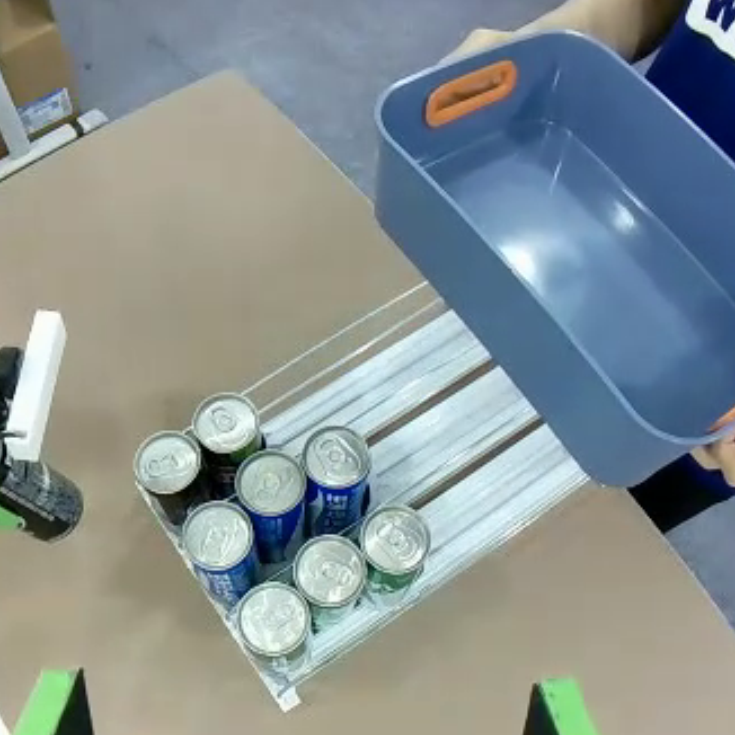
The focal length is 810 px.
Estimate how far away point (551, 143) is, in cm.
58.4
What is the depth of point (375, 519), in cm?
58.2
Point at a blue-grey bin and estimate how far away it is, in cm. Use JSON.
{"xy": [614, 258], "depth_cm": 55.2}
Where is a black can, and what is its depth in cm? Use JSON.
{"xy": [167, 458], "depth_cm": 62.1}
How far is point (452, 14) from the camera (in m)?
2.193
